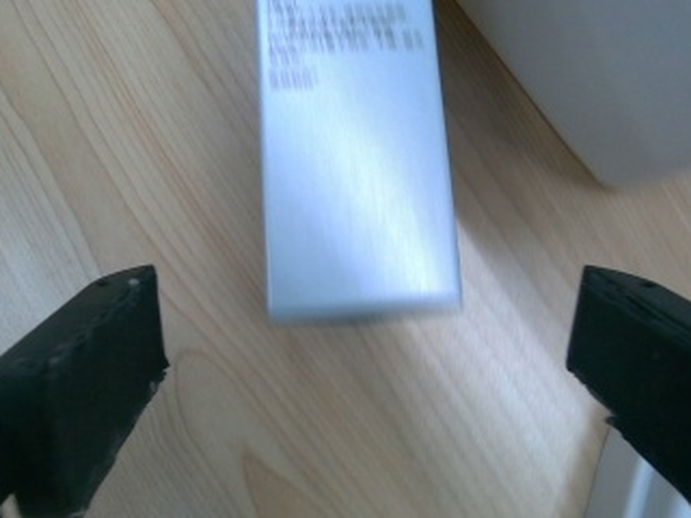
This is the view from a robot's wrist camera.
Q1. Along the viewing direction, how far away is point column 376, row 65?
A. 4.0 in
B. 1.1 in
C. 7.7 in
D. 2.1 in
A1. A

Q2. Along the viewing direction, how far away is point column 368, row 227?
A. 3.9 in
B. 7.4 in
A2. A

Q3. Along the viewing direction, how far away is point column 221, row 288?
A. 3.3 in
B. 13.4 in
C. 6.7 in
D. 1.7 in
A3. C

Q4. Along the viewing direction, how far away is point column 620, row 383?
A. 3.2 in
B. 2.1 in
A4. A

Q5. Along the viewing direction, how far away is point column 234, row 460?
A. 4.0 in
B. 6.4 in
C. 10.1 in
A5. B

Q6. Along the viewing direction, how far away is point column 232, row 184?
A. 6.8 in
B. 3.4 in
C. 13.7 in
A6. A

